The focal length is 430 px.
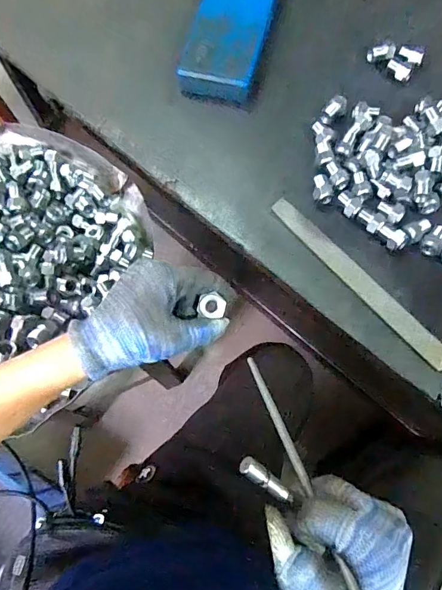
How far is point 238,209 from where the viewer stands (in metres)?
0.50

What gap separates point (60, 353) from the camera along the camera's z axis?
0.31m

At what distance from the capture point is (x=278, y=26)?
1.955 feet

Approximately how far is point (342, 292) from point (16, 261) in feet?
1.17

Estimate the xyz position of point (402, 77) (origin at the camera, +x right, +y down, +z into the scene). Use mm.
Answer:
(225, -264, 543)

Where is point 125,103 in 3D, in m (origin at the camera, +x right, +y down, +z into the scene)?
(-0.121, -0.242, 0.581)

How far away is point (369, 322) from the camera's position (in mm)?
445

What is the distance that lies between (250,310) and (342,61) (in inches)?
23.77

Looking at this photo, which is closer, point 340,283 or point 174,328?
point 174,328

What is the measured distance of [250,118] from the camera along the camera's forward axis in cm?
53.7

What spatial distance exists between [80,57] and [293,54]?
27.5 cm

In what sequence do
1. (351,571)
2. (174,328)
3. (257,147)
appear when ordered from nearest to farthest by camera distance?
(351,571), (174,328), (257,147)

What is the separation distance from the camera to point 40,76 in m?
0.59

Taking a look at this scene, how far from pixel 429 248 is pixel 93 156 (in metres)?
0.42

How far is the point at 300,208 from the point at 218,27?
9.89 inches

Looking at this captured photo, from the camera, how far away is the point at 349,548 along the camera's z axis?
21.7cm

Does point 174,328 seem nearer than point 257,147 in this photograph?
Yes

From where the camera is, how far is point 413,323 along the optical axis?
1.434ft

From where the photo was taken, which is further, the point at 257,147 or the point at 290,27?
the point at 290,27

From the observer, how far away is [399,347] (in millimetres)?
433

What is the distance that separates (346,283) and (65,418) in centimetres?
66.4

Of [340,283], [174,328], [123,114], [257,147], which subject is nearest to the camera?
[174,328]

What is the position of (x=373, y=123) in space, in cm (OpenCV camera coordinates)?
(17.8, -19.7, 51.0)
